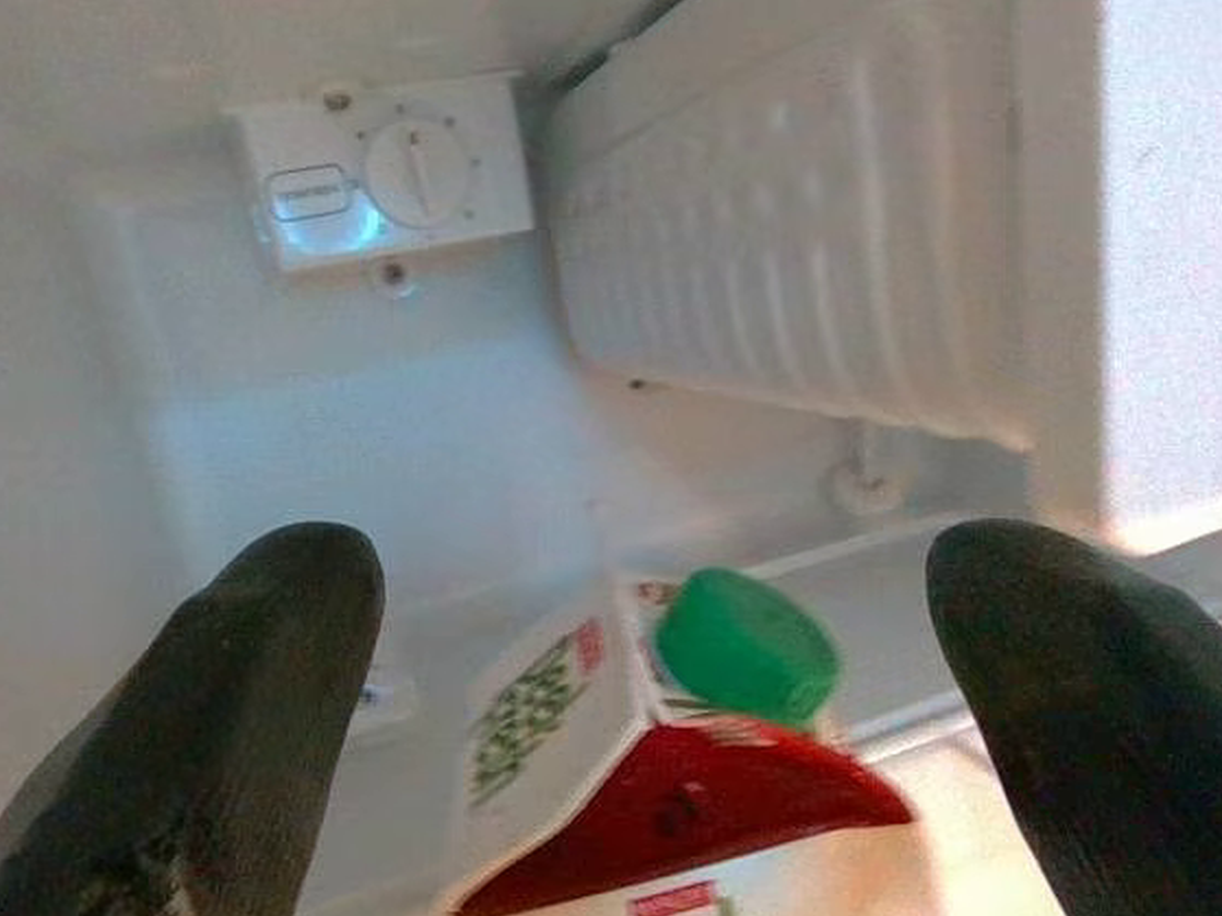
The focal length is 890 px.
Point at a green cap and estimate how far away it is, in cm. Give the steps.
Position in the image: (735, 643)
Edge pixels: (669, 609), (830, 689)
Apparent size = sqrt((830 - 669)^2 + (689 - 609)^2) = 180 px
Actual size: about 2.8 cm
Distance = focal length * actual size / apparent size = 890 * 2.8 / 180 = 13.8 cm
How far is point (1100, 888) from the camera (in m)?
0.071
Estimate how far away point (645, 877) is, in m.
0.122
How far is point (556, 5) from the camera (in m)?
0.218
